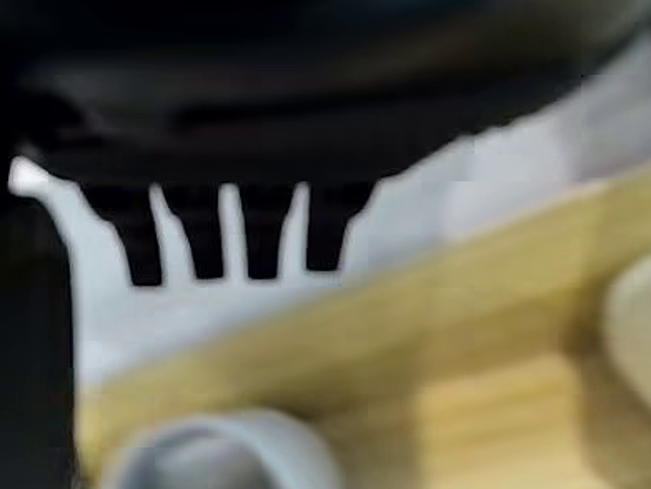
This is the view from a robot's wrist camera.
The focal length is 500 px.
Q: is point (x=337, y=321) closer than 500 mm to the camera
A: Yes.
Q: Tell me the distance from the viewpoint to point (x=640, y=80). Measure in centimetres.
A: 26 cm.
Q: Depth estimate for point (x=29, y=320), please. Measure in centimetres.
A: 7 cm.
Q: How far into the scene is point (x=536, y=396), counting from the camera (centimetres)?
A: 23 cm.
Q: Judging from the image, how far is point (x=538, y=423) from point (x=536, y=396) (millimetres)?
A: 18 mm.
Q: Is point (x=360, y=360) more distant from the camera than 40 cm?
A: No.
